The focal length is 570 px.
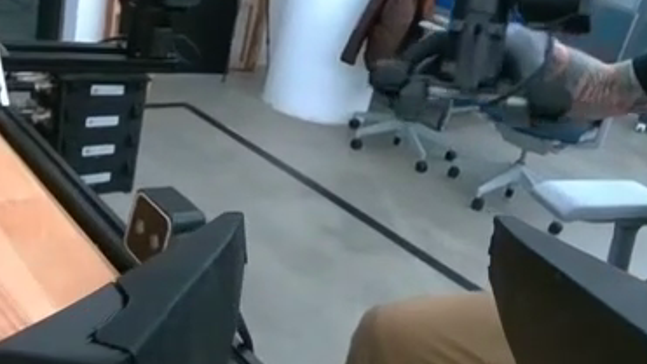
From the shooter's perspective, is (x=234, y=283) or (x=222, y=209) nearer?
(x=234, y=283)

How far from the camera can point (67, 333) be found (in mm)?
61

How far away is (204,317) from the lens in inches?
3.24

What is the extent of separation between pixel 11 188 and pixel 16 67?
31.1 cm

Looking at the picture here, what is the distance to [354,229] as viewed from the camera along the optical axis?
7.904 feet

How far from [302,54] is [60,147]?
2800 millimetres

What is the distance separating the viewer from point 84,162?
0.76 meters

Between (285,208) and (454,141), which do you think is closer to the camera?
(285,208)

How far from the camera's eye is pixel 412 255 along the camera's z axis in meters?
2.32

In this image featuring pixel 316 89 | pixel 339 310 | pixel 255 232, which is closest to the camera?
pixel 339 310

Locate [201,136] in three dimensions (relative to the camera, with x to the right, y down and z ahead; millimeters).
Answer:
(-645, -242, 2955)

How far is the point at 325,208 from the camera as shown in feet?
8.31

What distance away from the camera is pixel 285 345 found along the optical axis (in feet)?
5.40

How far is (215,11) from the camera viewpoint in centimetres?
370.4

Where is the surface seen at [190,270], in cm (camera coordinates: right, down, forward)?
(-1.9, 1.2, 7.9)

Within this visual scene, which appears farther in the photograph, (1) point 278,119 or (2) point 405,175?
(1) point 278,119

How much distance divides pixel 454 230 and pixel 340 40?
137.4 cm

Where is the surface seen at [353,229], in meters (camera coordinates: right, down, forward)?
(0.123, 0.194, 2.405)

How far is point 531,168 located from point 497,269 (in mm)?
3498

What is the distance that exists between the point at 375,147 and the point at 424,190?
55.6 centimetres

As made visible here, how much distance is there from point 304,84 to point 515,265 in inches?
135.17

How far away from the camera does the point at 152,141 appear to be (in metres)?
2.75

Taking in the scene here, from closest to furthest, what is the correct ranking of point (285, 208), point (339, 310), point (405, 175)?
point (339, 310)
point (285, 208)
point (405, 175)
